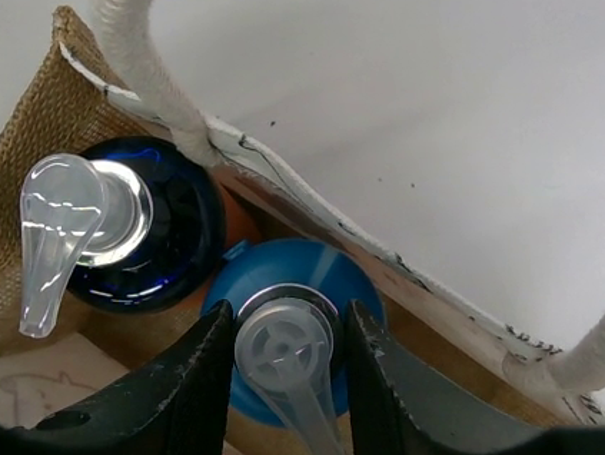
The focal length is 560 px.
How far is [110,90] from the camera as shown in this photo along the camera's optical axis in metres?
0.157

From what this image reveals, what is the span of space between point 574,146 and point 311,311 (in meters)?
0.232

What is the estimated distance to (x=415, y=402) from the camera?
3.27 inches

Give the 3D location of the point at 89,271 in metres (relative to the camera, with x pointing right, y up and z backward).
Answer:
(-0.061, -0.012, -0.159)

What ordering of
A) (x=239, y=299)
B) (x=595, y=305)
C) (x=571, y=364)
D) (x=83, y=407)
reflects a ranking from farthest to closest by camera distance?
(x=595, y=305)
(x=239, y=299)
(x=571, y=364)
(x=83, y=407)

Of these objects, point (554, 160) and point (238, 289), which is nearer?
point (238, 289)

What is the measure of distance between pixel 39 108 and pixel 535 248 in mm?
248

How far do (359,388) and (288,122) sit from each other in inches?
8.57

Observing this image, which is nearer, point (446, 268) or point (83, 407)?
point (83, 407)

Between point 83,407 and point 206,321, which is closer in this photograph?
point 83,407

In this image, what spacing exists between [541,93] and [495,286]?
0.109m

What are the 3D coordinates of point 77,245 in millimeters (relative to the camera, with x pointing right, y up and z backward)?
(-50, -4, -124)

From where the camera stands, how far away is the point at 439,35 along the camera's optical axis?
0.311 m

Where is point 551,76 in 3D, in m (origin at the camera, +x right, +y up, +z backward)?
(0.137, 0.083, -0.307)

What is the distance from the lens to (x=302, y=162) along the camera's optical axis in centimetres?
30.5

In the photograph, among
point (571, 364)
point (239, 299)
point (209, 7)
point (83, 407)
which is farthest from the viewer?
point (209, 7)

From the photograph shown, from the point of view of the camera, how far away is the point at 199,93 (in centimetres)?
31.1

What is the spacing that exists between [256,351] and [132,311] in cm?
5.5

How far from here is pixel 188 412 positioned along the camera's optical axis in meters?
0.086

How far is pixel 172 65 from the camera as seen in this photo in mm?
313

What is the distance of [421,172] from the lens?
303 mm

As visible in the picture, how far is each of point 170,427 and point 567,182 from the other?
0.923ft

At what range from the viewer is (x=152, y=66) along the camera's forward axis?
0.110 meters
